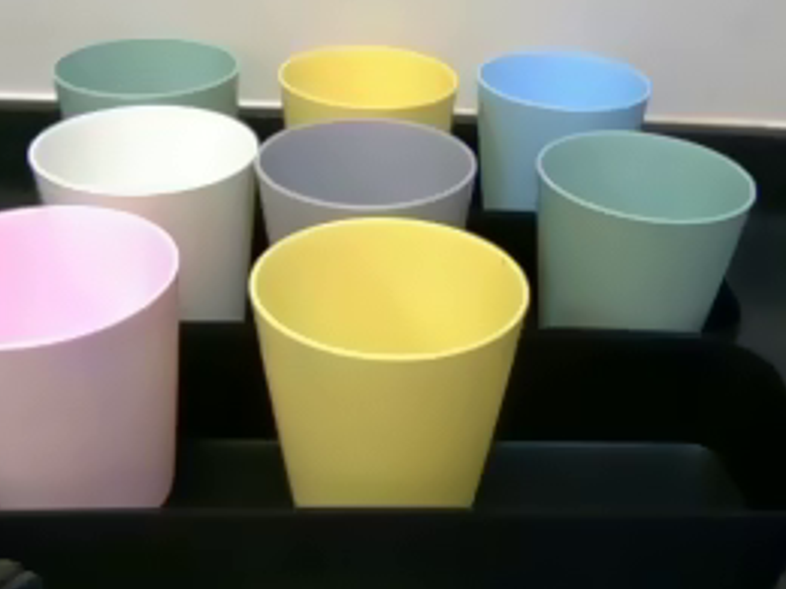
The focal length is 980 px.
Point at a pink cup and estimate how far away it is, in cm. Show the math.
Pixel: (31, 294)
Endpoints: (28, 209), (28, 508)
Size in the image = 508 - 209 = 299 px
Real size ≈ 8.3 cm
Depth = focal length × real size / size in the image = 980 × 8.3 / 299 = 27.2 cm
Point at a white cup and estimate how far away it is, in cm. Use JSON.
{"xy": [152, 161], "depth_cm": 36.0}
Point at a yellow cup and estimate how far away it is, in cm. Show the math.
Pixel: (394, 297)
Endpoints: (389, 218), (389, 502)
Size in the image = 502 - 218 = 284 px
Real size ≈ 8.3 cm
Depth = focal length × real size / size in the image = 980 × 8.3 / 284 = 28.6 cm
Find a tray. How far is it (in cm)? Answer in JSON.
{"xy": [600, 481], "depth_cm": 33.5}
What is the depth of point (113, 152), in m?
0.356
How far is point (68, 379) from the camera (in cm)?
23.6
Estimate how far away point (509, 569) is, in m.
0.275
